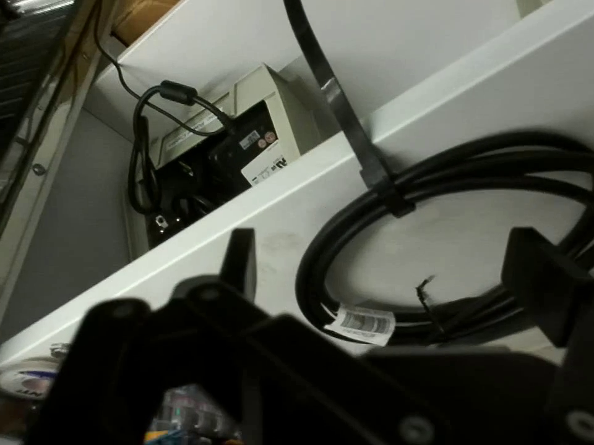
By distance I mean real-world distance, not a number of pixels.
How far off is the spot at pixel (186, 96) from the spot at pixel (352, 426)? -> My estimate is 45.3 centimetres.
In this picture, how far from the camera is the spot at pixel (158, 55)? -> Roughly 47.8 centimetres from the viewpoint.
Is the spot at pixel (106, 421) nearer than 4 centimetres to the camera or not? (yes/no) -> no
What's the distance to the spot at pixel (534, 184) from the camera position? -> 16.8 centimetres.
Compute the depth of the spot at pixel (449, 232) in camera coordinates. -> The camera is 20.4 centimetres from the spot at pixel (449, 232).
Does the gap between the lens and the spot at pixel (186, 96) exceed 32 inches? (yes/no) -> no
